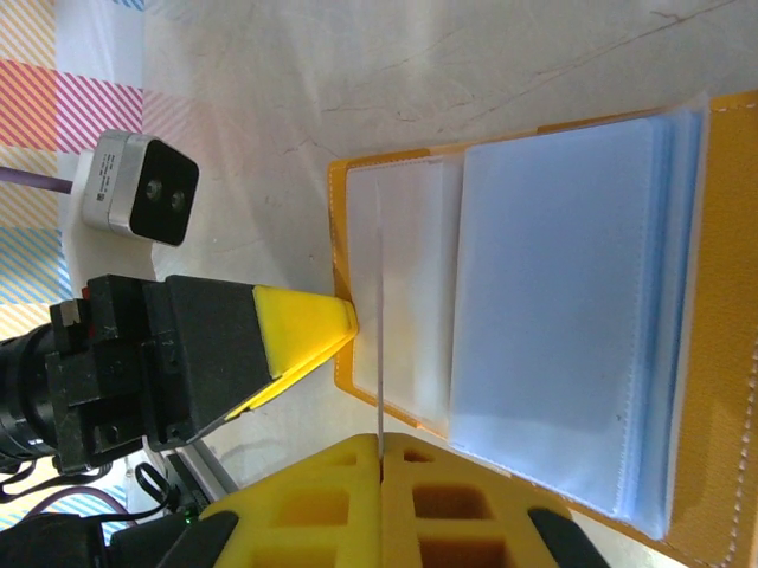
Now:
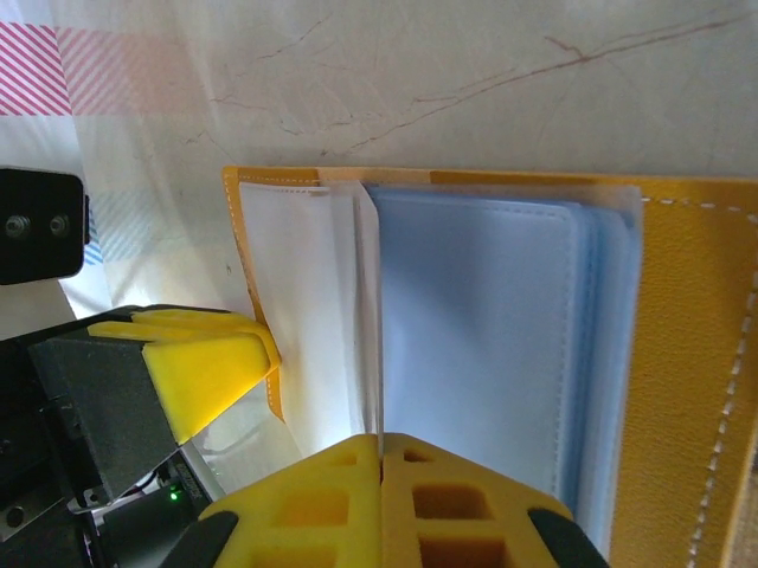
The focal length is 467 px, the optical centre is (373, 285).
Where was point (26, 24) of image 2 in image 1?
[115, 83]
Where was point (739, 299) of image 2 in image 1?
out of view
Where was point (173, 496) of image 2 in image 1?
[187, 520]
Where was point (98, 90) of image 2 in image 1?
[183, 128]
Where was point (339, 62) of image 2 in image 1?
[465, 58]
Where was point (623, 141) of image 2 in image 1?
[712, 67]
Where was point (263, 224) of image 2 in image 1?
[372, 194]
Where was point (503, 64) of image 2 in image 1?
[615, 35]
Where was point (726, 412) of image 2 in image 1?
out of view
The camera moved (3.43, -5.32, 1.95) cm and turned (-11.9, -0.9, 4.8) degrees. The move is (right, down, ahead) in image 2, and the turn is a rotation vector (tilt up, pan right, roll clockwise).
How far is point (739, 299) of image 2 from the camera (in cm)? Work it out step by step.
In image 1: out of view, so can't triangulate
Depth by eye: about 6.1 cm
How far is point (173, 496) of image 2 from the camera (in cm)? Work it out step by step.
In image 1: (187, 520)
Lens distortion: small
Without the rotation = (187, 520) rotated by (11.9, 0.9, -4.8) degrees = (224, 420)
Shift in y = 420 - 496 = -76 px
Pixels from centre = 420 - 285 = 135 px
Depth = (focal length * move down - pixels from centre * move ahead) / shift = (467 * (-5.32) - 135 * 1.95) / (-76) = (-2484.44 - 263.25) / (-76) = -2747.69 / (-76) = 36.2 cm
